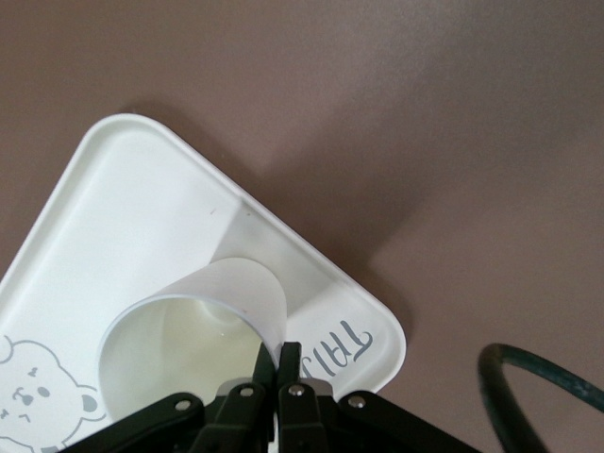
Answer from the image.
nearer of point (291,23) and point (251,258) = Point (291,23).
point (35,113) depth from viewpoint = 20.9 cm.
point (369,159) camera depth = 19.6 cm.
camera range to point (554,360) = 21.6 cm.
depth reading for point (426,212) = 20.0 cm.
